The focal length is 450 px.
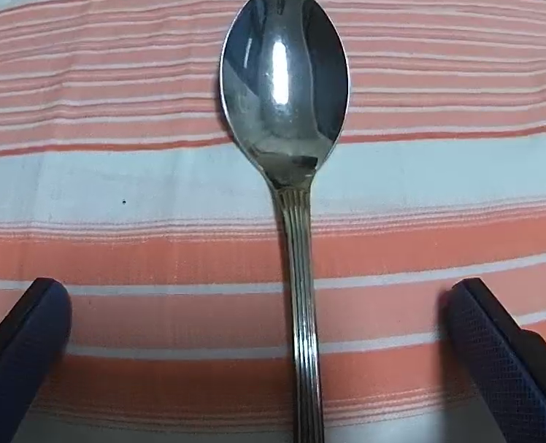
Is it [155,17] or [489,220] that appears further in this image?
[155,17]

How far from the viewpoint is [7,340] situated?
0.078 meters

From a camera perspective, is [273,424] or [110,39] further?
[110,39]

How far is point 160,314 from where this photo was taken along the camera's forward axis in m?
0.111

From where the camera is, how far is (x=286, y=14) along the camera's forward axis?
133 mm

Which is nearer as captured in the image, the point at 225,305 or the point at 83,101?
the point at 225,305

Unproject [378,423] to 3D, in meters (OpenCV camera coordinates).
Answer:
(0.025, 0.050, 0.100)

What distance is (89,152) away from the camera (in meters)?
0.131

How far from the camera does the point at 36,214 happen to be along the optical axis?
0.399 ft

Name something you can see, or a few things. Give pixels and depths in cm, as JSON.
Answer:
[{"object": "metal spoon", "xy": [291, 140], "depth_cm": 12.7}]

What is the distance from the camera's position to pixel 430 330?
110 mm

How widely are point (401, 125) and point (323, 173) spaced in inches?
1.25

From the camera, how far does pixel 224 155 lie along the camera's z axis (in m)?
0.132

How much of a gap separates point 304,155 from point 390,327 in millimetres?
53

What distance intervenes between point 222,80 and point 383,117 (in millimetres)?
52

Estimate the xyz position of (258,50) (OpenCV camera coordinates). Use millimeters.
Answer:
(-4, -52, 131)

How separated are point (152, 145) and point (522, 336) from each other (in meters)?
0.113

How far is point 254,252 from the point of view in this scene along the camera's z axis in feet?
0.391
